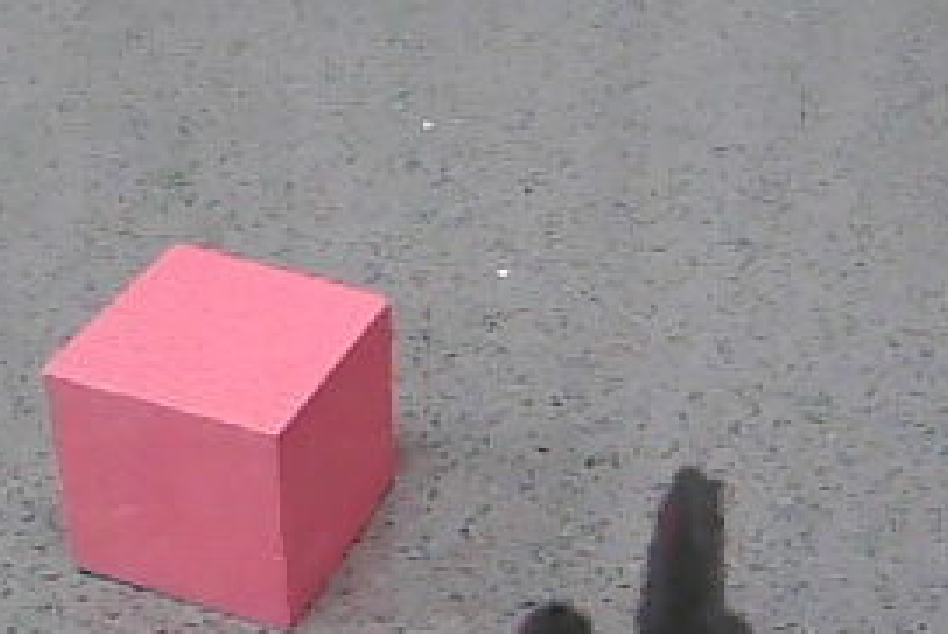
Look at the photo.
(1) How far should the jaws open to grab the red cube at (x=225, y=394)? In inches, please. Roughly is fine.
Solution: Close to 4 in.
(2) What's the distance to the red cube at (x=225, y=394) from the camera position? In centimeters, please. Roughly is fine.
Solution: Around 39 cm.
